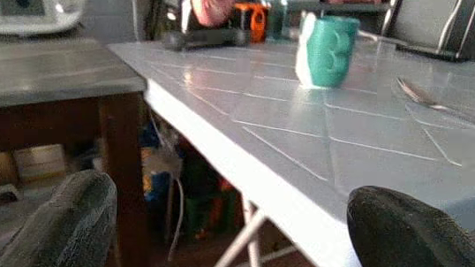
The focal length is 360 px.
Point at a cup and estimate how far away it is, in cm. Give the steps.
Pixel: (326, 48)
Edge pixels: (297, 48), (352, 56)
Size in the image = √((352 − 297)² + (56 − 48)²) = 56 px
Actual size ≈ 7.5 cm
Distance from the camera = focal length × actual size ÷ size in the image = 360 × 7.5 ÷ 56 = 48.2 cm
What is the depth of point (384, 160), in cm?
31.6
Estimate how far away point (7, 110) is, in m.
0.476
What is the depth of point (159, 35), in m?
0.986
